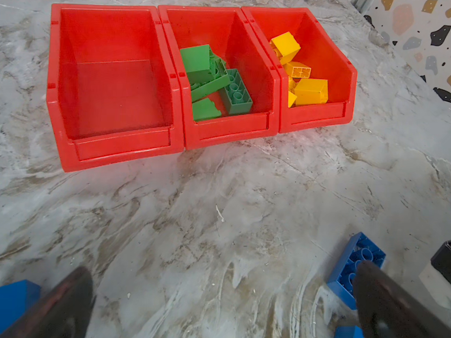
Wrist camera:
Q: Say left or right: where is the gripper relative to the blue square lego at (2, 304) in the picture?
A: Right
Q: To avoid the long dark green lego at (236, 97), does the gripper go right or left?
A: Left
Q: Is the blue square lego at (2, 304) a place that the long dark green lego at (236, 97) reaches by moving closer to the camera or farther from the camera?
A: Closer
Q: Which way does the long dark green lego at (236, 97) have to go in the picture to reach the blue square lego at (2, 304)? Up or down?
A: Down
